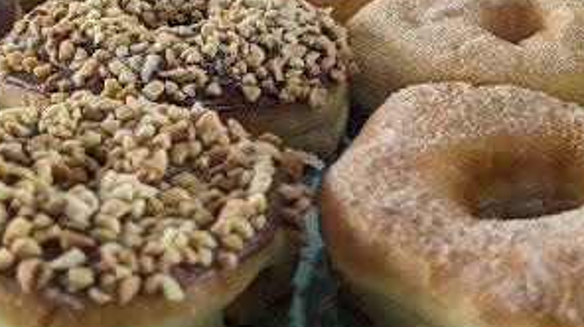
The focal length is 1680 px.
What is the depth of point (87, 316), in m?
0.39
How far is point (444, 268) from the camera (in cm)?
40.5
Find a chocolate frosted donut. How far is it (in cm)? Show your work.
Position in the image: (186, 54)
Opposite edges: (4, 38), (348, 69)
Span in pixels = √((348 - 4)² + (69 - 38)²) = 345 px
Physical span ≈ 9.7 cm
Depth = focal length · physical span / span in pixels = 1680 · 9.7 / 345 = 47.2 cm
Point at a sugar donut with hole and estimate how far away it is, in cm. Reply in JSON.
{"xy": [513, 46], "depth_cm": 49.0}
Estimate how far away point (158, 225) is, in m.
0.41
